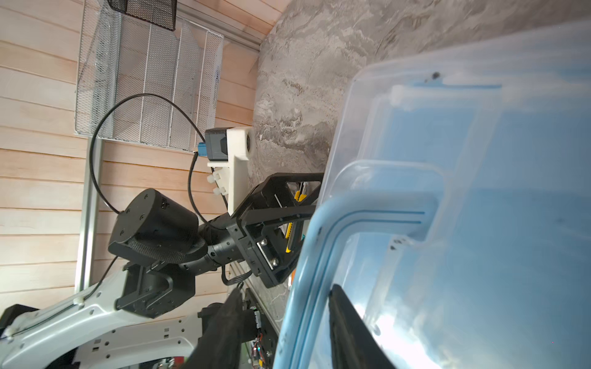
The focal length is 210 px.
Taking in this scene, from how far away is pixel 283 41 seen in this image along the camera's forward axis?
542mm

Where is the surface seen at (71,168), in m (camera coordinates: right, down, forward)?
(-0.569, -0.034, 0.559)

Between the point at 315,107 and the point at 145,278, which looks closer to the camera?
the point at 145,278

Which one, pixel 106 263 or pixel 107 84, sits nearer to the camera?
pixel 107 84

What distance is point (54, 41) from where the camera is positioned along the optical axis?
1.701 feet

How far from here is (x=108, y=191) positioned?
2.016 feet

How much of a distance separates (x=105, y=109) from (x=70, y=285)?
477 mm

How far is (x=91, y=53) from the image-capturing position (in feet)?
1.648

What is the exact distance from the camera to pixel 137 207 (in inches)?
8.30

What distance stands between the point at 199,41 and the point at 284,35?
0.869 ft

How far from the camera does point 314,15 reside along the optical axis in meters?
0.414

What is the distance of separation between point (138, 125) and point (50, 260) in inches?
16.40

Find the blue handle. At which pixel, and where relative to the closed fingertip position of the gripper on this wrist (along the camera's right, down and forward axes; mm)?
(310, 271), offset (13, -16, -11)

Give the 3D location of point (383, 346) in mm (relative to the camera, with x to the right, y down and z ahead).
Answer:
(93, 140, 186)

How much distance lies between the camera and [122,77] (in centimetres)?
55.0

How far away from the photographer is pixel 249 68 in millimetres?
770

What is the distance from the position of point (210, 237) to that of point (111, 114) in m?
0.531

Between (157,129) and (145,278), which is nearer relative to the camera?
(145,278)
